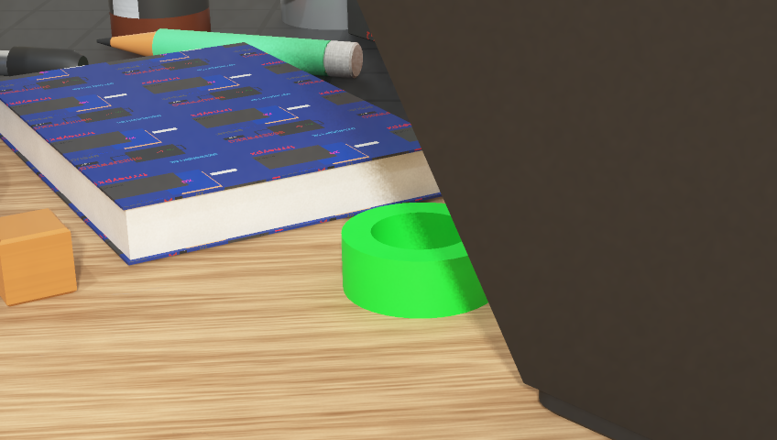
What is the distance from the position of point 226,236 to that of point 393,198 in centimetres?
6.7

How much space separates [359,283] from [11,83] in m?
0.247

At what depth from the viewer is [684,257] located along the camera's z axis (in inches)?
10.31

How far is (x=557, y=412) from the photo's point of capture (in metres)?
0.349

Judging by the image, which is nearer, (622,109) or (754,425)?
(622,109)

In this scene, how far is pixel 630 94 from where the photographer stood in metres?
0.238

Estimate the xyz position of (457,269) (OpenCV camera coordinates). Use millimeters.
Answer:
(21, 15, 405)

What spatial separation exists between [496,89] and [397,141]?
23.6 centimetres

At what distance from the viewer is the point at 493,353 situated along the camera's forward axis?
0.386 m

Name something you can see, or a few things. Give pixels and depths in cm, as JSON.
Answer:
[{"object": "book", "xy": [207, 148], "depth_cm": 49.7}]

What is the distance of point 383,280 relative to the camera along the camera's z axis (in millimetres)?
407

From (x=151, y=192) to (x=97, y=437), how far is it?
0.127 m

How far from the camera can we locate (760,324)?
26.0 cm

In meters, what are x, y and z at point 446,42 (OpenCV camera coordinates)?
(0.012, -0.035, 0.266)

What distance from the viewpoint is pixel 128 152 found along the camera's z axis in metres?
0.494

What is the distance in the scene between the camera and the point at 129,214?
445mm

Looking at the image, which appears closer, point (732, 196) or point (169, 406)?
point (732, 196)

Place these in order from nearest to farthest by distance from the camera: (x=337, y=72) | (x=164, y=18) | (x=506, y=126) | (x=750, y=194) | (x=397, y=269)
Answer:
(x=750, y=194) < (x=506, y=126) < (x=397, y=269) < (x=337, y=72) < (x=164, y=18)
